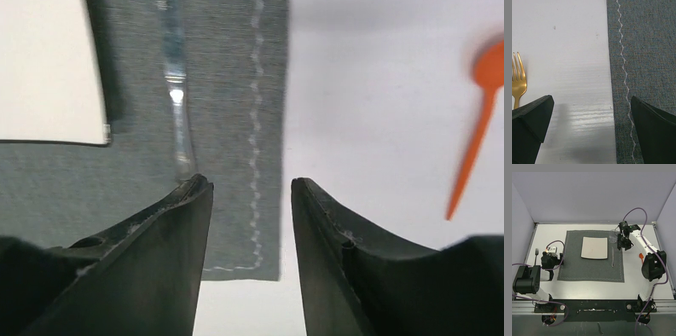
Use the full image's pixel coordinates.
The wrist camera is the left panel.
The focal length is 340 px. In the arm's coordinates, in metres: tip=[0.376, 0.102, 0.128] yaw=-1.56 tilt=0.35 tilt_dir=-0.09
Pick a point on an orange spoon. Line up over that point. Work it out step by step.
Orange spoon: at (484, 107)
Where the gripper would land: (247, 88)
Offset right in the picture ≈ 0.183 m
Offset up in the picture ≈ -0.016 m
Picture right, in the arm's axes = (cos(yaw), sin(yaw)) = (cos(-1.56), sin(-1.56)) = (0.011, -1.000)
Picture up, in the arm's axes = (-sin(yaw), cos(yaw)) = (1.000, 0.011)
Move = offset right × picture right + offset up × picture up = 0.183 × (0.011, -1.000) + (-0.016) × (1.000, 0.011) = (-0.014, -0.183) m
New position = tip + move = (0.376, 0.102) + (-0.014, -0.183) = (0.362, -0.081) m
Length of the move = √((-0.014)² + (-0.183)²) = 0.184 m
Lined up already (within 0.02 m)? 0.184 ≥ 0.02, so no
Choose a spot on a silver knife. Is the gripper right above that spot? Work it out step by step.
Silver knife: at (175, 81)
Where the gripper would land: (247, 88)
Offset right in the picture ≈ -0.052 m
Offset up in the picture ≈ 0.006 m
Picture right, in the arm's axes = (cos(yaw), sin(yaw)) = (cos(-1.56), sin(-1.56)) = (0.011, -1.000)
Picture up, in the arm's axes = (-sin(yaw), cos(yaw)) = (1.000, 0.011)
Move = offset right × picture right + offset up × picture up = -0.052 × (0.011, -1.000) + 0.006 × (1.000, 0.011) = (0.005, 0.052) m
New position = tip + move = (0.376, 0.102) + (0.005, 0.052) = (0.381, 0.154) m
Length of the move = √(0.005² + 0.052²) = 0.052 m
Lined up (within 0.02 m)? 0.052 ≥ 0.02, so no
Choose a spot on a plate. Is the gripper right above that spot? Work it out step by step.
Plate: at (37, 47)
Where the gripper would land: (247, 88)
Offset right in the picture ≈ -0.139 m
Offset up in the picture ≈ 0.033 m
Picture right, in the arm's axes = (cos(yaw), sin(yaw)) = (cos(-1.56), sin(-1.56)) = (0.011, -1.000)
Picture up, in the arm's axes = (-sin(yaw), cos(yaw)) = (1.000, 0.011)
Move = offset right × picture right + offset up × picture up = -0.139 × (0.011, -1.000) + 0.033 × (1.000, 0.011) = (0.031, 0.139) m
New position = tip + move = (0.376, 0.102) + (0.031, 0.139) = (0.407, 0.241) m
Length of the move = √(0.031² + 0.139²) = 0.142 m
Lined up (within 0.02 m)? 0.142 ≥ 0.02, so no
